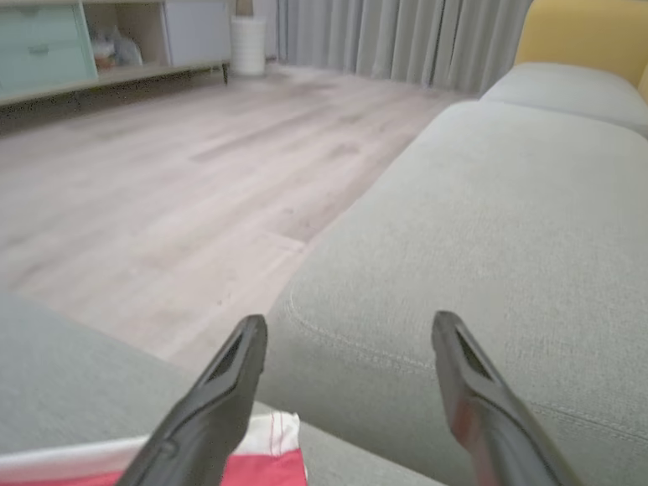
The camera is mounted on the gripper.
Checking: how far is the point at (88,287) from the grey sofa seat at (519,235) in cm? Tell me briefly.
Looks like 91.8 cm.
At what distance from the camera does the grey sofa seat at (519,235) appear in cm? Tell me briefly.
48.4 cm.
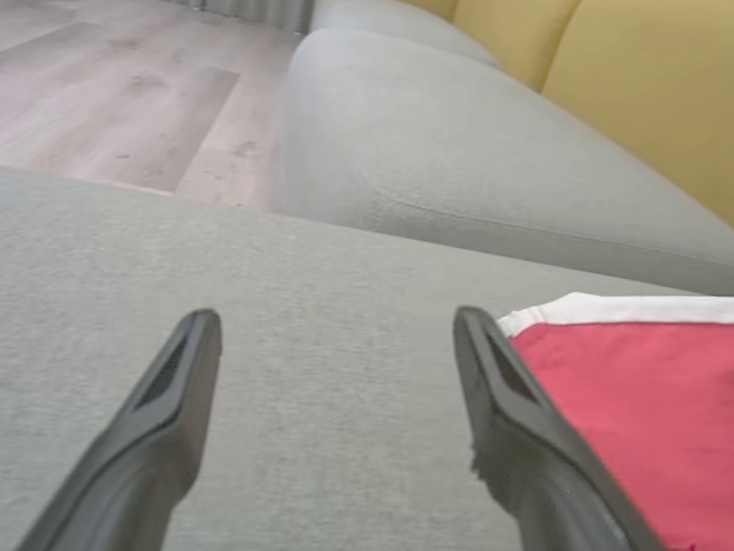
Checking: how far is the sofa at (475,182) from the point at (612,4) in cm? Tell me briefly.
Looks like 99.7 cm.
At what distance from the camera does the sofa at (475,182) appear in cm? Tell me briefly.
65.6 cm.
